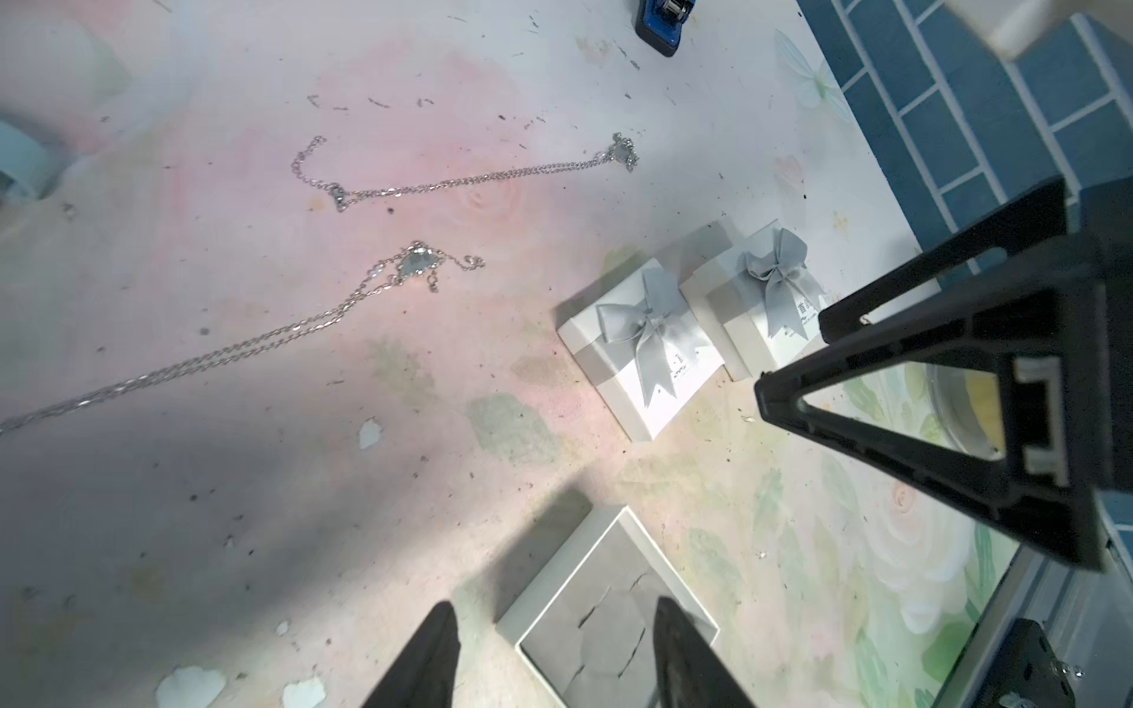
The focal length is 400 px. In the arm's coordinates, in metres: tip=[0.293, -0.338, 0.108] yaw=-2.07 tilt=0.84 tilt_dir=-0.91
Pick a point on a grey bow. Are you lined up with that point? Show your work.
Grey bow: at (781, 269)
Where the gripper would land if lowered vertically: (469, 558)
Offset right in the image ≈ 0.174 m
Offset up in the image ≈ 0.152 m
Image right, in the arm's axes = (cos(yaw), sin(yaw)) = (cos(-2.07), sin(-2.07)) = (-0.479, -0.878)
Image up, in the arm's axes = (-sin(yaw), cos(yaw)) = (0.878, -0.479)
Move = offset right · image right + offset up · image up = 0.174 · (-0.479, -0.878) + 0.152 · (0.878, -0.479) = (0.050, -0.226) m
New position = tip + move = (0.293, -0.338) + (0.050, -0.226) = (0.343, -0.564) m
Length of the move = √(0.050² + (-0.226)²) = 0.231 m
Lined up (within 0.02 m)? 0.231 ≥ 0.02, so no
